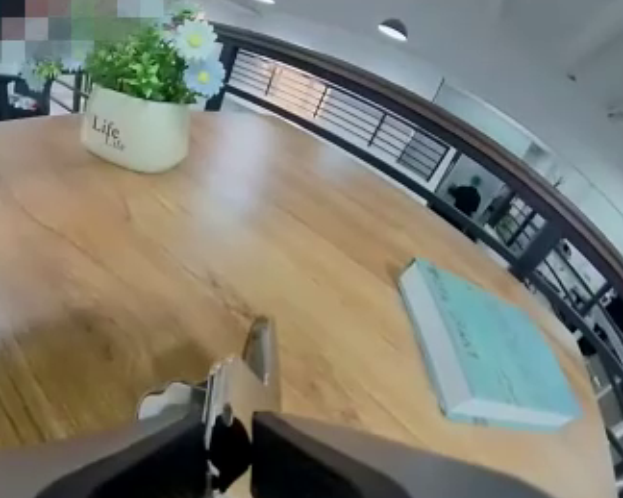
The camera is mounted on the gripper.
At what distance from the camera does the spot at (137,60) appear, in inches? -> About 8.1 inches from the camera.
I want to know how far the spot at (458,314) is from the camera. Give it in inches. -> Its depth is about 10.9 inches.
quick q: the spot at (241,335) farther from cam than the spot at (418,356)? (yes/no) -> no
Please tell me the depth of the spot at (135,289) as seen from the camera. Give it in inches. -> It's roughly 6.3 inches from the lens.
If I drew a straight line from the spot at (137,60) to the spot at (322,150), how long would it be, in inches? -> Somewhere around 20.3 inches.
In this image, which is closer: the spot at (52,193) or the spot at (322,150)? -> The spot at (52,193) is nearer the lens.
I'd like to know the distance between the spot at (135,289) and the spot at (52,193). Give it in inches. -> Approximately 5.3 inches.
